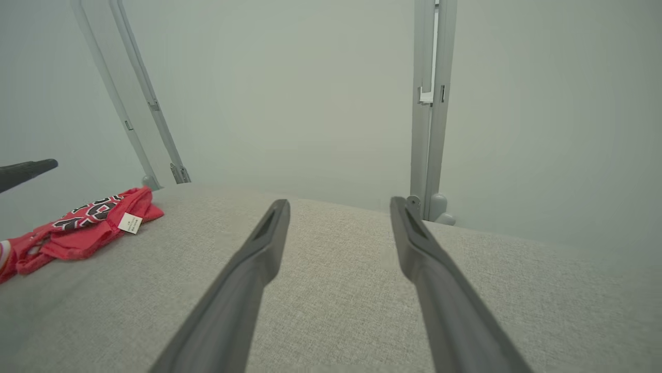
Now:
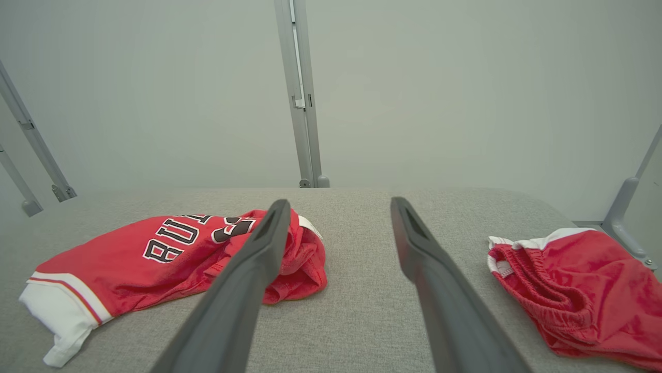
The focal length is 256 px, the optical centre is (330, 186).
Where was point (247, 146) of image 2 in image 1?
[350, 147]
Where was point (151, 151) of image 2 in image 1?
[251, 141]
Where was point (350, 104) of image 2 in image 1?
[504, 101]
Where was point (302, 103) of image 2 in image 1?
[429, 98]
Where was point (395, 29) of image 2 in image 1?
out of view
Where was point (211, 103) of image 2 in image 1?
[316, 93]
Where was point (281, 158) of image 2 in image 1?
[388, 166]
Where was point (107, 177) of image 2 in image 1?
[212, 162]
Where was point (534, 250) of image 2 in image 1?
out of view
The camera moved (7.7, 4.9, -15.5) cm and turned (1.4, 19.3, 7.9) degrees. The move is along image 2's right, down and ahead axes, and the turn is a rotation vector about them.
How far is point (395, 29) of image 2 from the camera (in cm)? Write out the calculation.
Match in image 1: out of view, so can't triangulate
Depth ~ 63.5 cm
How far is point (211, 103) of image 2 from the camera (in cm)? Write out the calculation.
Match in image 1: (316, 93)
Lens distortion: small
Without the rotation = (316, 93) rotated by (-1.4, -19.3, -7.9) degrees = (211, 101)
Parallax in y = 101 - 103 = -2 px, too small to triangulate
Depth ~ 76.9 cm
